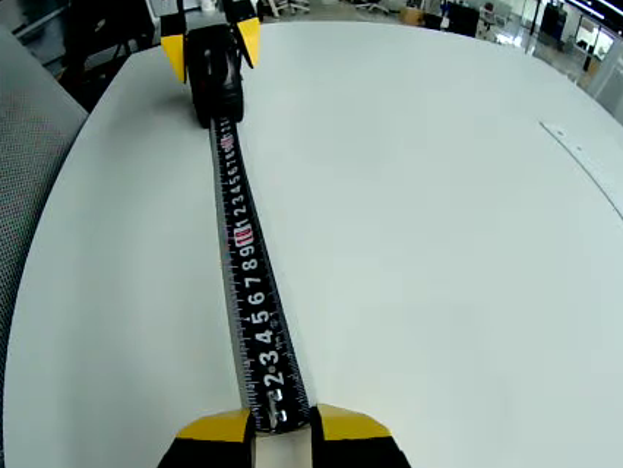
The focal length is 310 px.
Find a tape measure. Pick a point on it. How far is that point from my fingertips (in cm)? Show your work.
Where the fingertips would meet: pixel (282, 406), depth ≈ 12.5 cm
Tape measure: pixel (274, 391), depth ≈ 11.8 cm
Ahead = object depth − fingertip depth = 11.8 − 12.5 = -0.7 cm
Right of the fingertips ≈ -0.4 cm
Down from the fingertips ≈ -1.1 cm
Total distance = √(ahead² + right² + down²) = √((-0.7)² + (-0.4)² + (-1.1)²) = 1.4 cm
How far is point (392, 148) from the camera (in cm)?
22.7
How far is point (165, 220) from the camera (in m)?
0.196
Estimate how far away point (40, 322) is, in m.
0.158
